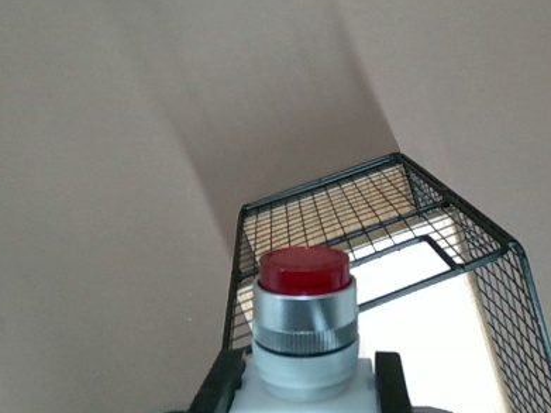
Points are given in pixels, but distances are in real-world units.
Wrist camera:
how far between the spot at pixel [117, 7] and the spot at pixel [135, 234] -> 19.6 centimetres.
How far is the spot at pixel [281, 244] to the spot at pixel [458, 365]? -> 15.1 centimetres.
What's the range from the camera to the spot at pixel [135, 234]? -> 51.4 centimetres.
